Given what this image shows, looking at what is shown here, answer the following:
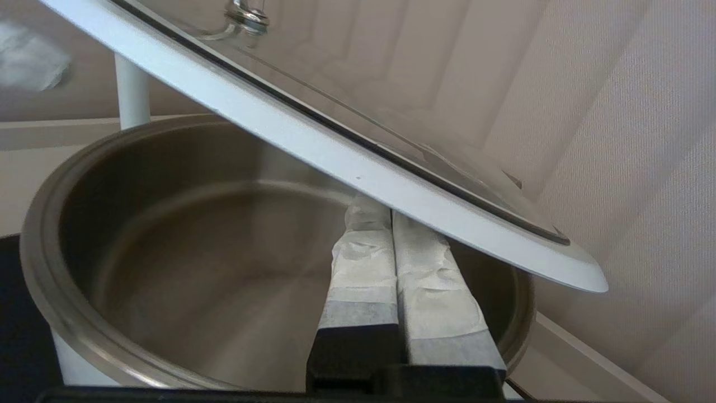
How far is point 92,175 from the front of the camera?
0.24 metres

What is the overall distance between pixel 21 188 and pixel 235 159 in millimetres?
215

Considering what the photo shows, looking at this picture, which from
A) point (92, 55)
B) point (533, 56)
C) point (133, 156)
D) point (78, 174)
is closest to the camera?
point (78, 174)

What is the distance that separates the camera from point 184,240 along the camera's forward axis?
0.33 metres

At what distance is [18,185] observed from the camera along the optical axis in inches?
14.20

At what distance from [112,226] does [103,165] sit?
4.9cm

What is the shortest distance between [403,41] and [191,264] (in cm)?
34.6

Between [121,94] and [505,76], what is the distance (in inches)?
16.89

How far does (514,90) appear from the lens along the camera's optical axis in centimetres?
36.4

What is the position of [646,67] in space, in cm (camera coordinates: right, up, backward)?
(23.3, 11.1, -29.0)

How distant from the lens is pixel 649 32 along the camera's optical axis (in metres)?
0.29

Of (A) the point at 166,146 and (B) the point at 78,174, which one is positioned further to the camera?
(A) the point at 166,146

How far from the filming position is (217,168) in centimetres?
36.1

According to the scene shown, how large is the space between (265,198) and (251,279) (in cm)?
10.1

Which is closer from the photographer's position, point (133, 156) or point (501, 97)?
point (133, 156)

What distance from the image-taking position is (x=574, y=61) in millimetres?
325

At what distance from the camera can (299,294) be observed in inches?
12.40

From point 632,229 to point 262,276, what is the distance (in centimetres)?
33.0

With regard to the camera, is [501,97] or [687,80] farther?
[501,97]

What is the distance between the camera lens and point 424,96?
43.3 cm

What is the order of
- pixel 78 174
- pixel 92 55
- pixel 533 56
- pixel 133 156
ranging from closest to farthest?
pixel 78 174, pixel 133 156, pixel 533 56, pixel 92 55

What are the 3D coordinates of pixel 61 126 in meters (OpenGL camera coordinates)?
(-0.366, 0.094, -0.436)

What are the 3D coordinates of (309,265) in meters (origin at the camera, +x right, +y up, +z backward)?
(-0.049, -0.060, -0.348)
